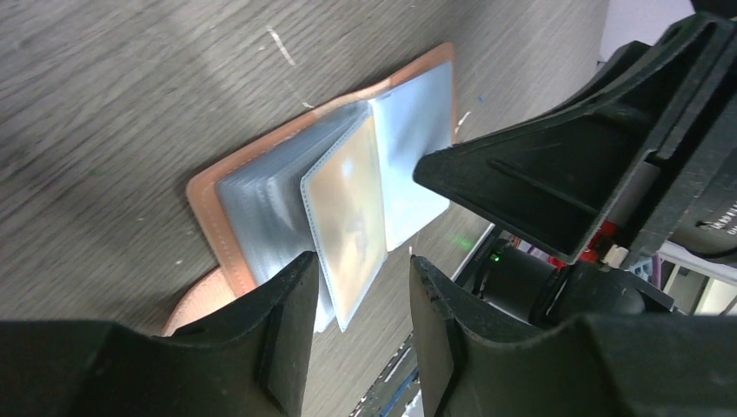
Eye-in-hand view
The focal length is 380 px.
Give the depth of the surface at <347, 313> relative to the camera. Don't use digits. eighteen centimetres
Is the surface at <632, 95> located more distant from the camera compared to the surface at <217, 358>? yes
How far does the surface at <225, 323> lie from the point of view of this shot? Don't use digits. eight centimetres
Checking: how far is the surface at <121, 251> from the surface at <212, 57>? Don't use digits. seven centimetres
